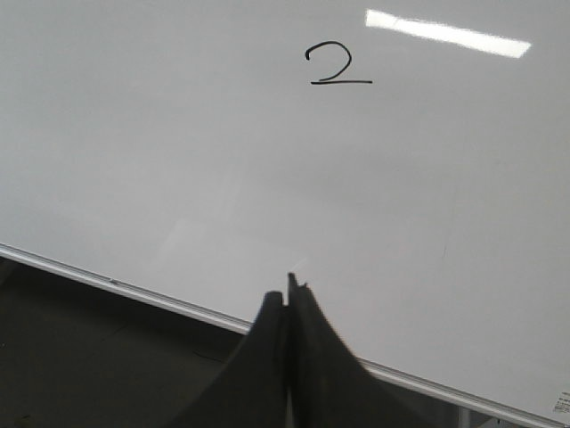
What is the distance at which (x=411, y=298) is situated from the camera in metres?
0.455

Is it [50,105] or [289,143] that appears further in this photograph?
[50,105]

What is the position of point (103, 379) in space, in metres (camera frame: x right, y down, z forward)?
(-0.470, 0.461, 1.164)

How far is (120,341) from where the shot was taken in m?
1.228

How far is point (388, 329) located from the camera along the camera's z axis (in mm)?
472

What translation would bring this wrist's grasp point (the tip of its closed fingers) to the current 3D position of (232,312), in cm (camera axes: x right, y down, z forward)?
(-6.2, 9.5, 39.7)

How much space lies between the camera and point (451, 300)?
0.445 metres

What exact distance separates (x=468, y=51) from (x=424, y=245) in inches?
7.13

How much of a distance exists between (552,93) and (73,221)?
0.510 m

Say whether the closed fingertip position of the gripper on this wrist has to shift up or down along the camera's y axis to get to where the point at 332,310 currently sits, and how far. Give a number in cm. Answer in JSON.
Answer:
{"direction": "down", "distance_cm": 8.5}

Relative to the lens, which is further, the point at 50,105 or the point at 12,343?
the point at 12,343

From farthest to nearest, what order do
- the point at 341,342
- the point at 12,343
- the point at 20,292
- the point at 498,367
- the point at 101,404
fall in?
the point at 20,292 → the point at 12,343 → the point at 101,404 → the point at 498,367 → the point at 341,342

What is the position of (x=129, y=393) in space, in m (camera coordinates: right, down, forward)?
(-0.395, 0.491, 1.145)

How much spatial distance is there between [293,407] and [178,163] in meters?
0.399

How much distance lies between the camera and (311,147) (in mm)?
430

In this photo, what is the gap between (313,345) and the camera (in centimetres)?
8.4

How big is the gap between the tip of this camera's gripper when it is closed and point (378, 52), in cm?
33.1

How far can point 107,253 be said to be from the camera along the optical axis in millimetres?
528

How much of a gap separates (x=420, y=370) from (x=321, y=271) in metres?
0.153

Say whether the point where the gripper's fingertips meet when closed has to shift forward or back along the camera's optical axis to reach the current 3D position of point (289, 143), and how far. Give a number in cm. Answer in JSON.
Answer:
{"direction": "forward", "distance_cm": 31.7}

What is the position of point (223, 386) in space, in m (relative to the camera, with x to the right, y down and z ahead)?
(-0.010, 0.030, 0.072)

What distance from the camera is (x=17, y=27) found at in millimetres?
461

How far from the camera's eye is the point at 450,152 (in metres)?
0.402

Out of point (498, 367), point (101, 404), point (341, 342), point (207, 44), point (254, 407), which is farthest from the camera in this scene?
point (101, 404)

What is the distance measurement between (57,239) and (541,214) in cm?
52.7

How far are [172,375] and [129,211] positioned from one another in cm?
81.9

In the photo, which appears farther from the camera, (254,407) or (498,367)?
(498,367)
